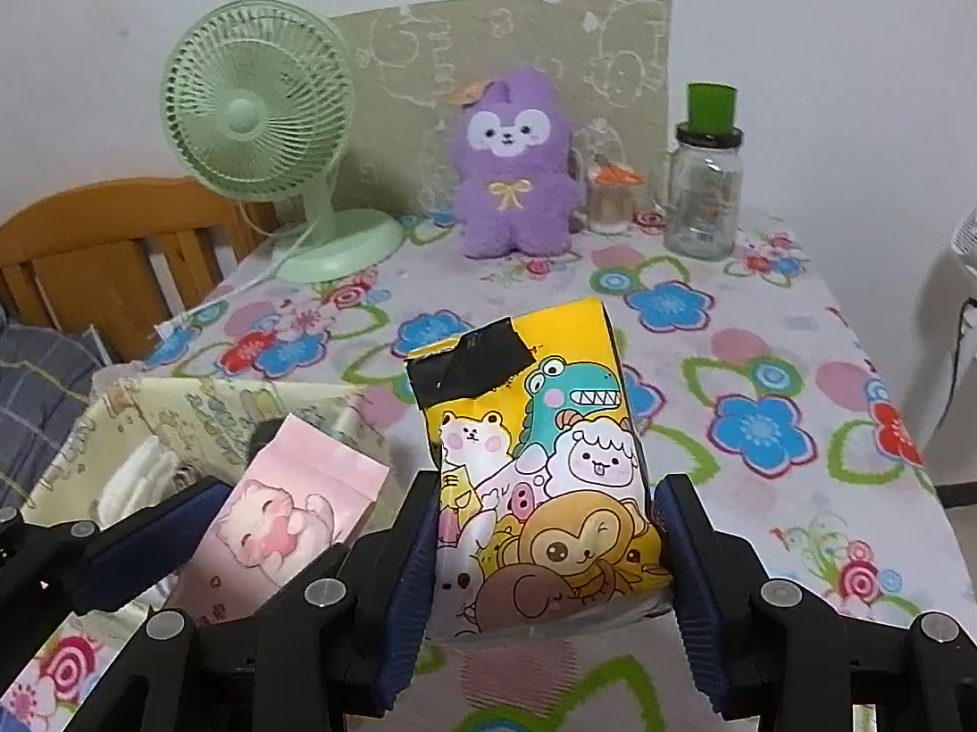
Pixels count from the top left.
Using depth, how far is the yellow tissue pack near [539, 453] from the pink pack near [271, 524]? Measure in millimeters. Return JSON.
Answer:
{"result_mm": 78}
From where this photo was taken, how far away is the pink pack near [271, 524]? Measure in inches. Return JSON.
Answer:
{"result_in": 5.0}
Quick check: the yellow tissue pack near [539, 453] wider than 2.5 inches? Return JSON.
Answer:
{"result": false}
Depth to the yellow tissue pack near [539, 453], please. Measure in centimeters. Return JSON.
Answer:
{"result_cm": 10.8}
